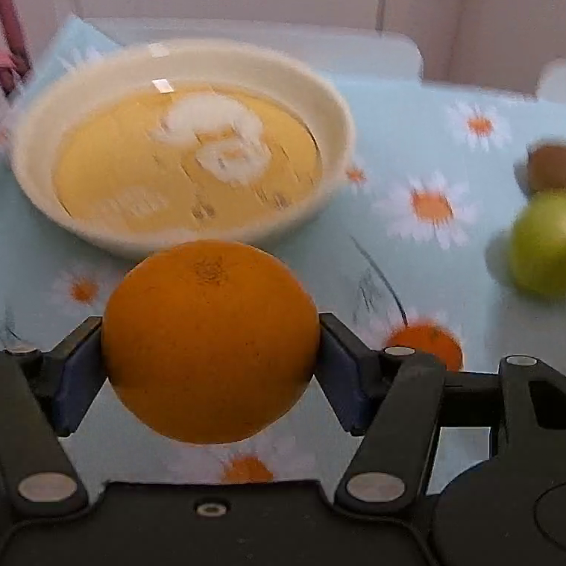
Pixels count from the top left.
Scanning the photo from top to bottom, which of the orange located at [209, 329] or the green fruit located at [556, 231] would you reach last?

the orange

Imagine walking toward the camera from a point far beyond both objects along its line of sight. Which would you reach second, the brown fruit located at [556, 164] or the orange located at [209, 329]?

the orange

After exchanging the positions of the orange located at [209, 329] and the brown fruit located at [556, 164], would the camera see the brown fruit located at [556, 164] as the nearer of the two?

yes

With x increasing rightward in the image, would sorting the list [the orange located at [209, 329], the green fruit located at [556, 231]] by ascending x leave it unchanged?

yes

If the image were rotated by 180 degrees, would the brown fruit located at [556, 164] lie to the right or left of the orange located at [209, 329]?

left

